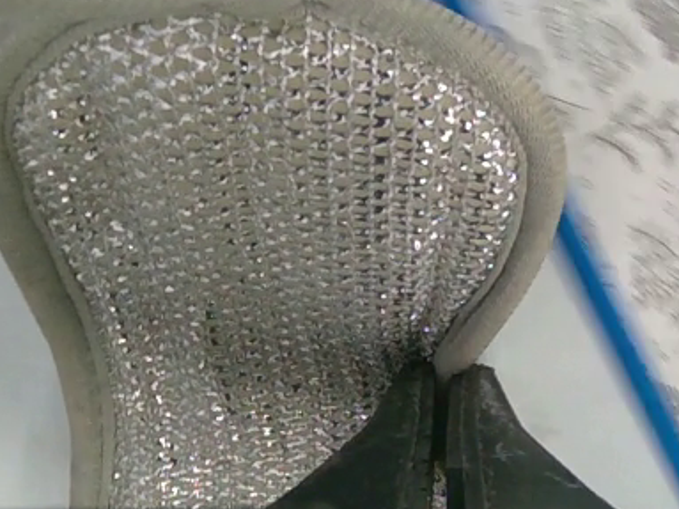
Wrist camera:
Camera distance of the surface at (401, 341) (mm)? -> 135
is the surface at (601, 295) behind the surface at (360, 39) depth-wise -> Yes.
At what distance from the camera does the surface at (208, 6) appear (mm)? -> 123
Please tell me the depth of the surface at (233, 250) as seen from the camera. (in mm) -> 136
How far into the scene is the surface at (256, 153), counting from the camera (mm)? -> 129
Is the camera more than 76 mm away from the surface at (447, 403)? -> Yes.
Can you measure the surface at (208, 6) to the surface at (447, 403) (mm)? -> 72
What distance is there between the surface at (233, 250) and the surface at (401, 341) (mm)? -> 33
